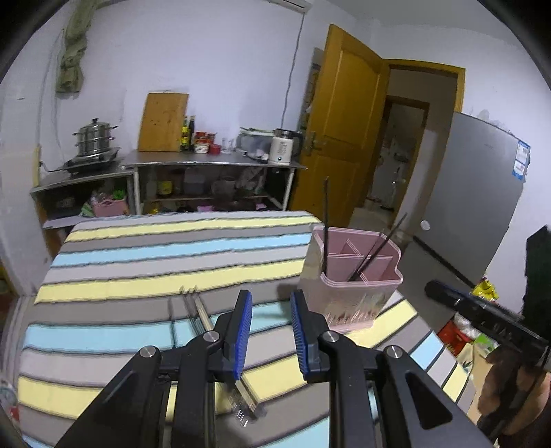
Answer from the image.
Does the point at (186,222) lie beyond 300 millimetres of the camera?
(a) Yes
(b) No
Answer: (a) Yes
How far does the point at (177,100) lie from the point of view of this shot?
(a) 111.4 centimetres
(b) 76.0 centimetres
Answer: (a) 111.4 centimetres
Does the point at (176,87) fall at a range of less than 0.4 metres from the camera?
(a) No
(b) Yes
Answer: (a) No
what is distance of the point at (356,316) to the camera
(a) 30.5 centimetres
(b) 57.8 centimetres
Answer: (a) 30.5 centimetres
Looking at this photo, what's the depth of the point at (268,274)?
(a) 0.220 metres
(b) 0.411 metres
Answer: (b) 0.411 metres
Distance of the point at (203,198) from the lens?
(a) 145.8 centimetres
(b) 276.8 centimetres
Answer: (a) 145.8 centimetres
